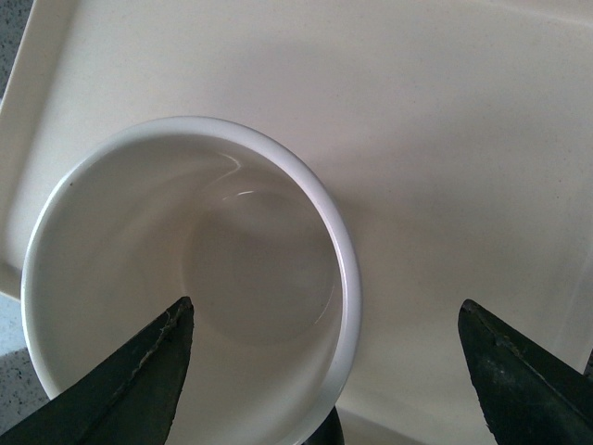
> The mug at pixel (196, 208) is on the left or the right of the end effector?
That's left.
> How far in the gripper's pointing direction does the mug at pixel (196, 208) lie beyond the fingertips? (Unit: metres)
Approximately 0.081 metres.
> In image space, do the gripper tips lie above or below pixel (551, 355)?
In the shot, the gripper tips are above pixel (551, 355).
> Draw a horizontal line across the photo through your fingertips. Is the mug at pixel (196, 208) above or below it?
In the photo, the mug at pixel (196, 208) is above the fingertips.
